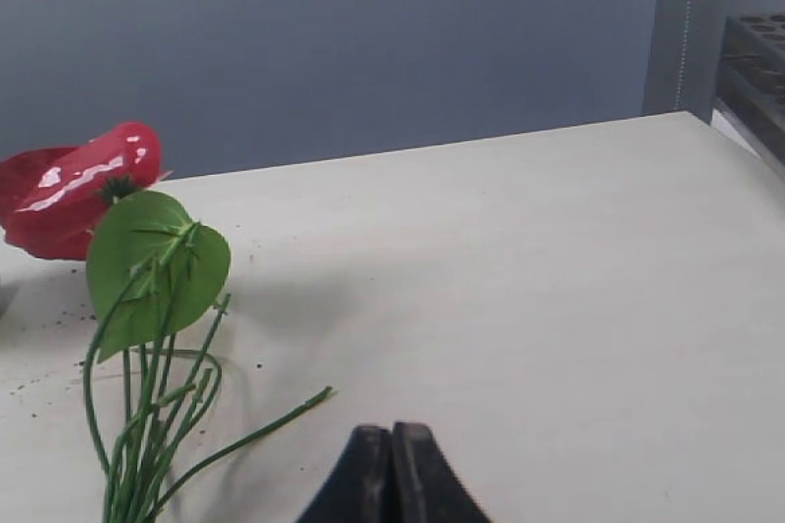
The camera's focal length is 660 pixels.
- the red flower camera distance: 41.7 cm
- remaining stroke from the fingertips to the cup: not in frame
